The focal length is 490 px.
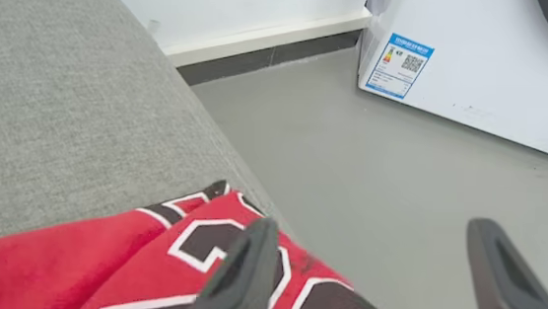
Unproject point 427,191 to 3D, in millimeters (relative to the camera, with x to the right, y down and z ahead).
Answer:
(225, 52, 690)

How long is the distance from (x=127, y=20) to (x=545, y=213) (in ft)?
2.228

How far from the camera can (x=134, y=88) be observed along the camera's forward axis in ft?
0.816

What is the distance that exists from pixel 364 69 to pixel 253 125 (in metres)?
0.199

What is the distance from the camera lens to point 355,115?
75.5 centimetres

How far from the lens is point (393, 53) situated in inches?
27.95

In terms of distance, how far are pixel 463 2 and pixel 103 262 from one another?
23.64 inches

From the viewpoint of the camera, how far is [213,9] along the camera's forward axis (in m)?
0.656

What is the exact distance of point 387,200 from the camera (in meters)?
0.662

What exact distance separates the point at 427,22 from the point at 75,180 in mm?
579

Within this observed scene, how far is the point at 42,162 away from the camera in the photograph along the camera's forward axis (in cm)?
19.5

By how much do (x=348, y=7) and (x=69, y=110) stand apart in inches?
25.60

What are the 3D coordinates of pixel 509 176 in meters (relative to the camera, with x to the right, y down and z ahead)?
(0.386, 0.032, 0.750)

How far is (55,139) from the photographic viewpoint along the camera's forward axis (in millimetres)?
204

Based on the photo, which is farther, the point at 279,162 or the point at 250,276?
the point at 279,162

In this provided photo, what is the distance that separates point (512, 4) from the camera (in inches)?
24.10

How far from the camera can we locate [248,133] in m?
0.681

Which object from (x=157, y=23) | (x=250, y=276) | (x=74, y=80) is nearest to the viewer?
(x=250, y=276)

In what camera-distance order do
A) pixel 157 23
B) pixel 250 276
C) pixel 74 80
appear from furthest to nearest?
pixel 157 23 → pixel 74 80 → pixel 250 276

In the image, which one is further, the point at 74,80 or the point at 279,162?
the point at 279,162

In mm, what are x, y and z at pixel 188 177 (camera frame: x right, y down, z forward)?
(-36, 10, 221)

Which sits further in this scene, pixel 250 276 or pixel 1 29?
pixel 1 29

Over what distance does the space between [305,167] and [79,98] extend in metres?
0.462
